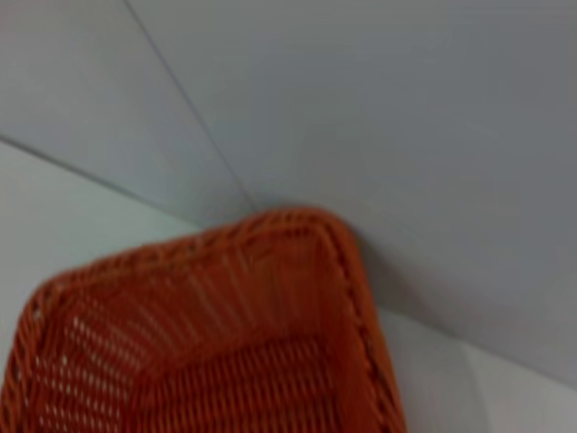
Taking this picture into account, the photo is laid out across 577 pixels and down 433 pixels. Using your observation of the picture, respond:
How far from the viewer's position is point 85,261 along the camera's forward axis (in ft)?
1.77

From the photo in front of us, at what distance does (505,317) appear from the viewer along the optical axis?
336 millimetres

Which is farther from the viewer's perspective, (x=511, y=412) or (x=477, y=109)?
(x=511, y=412)

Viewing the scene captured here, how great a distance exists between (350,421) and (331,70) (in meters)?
0.19

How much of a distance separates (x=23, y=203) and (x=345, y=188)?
1.289 feet

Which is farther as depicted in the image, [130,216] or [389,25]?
[130,216]

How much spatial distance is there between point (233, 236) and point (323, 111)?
122 millimetres

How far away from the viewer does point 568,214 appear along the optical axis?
238 mm

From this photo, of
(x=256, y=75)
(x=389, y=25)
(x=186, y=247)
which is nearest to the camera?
(x=389, y=25)

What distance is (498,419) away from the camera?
1.181 feet

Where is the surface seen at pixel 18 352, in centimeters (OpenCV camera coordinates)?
(-15.5, 7.8, 39.0)

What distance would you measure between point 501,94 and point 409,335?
0.748ft

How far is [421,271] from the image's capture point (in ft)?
1.15

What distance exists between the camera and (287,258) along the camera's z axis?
0.38m

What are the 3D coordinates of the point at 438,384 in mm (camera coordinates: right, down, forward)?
(85, 96, 382)

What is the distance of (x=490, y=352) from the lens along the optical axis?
383 mm

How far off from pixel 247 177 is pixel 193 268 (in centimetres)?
6.2

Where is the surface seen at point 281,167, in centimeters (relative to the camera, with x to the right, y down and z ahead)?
(-0.4, -2.5, 34.7)

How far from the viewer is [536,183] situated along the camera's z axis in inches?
9.18

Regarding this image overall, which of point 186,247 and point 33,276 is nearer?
point 186,247

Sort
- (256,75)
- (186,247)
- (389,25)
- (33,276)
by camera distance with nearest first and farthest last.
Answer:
(389,25)
(256,75)
(186,247)
(33,276)

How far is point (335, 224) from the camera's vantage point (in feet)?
1.16

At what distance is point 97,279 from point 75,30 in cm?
14.1
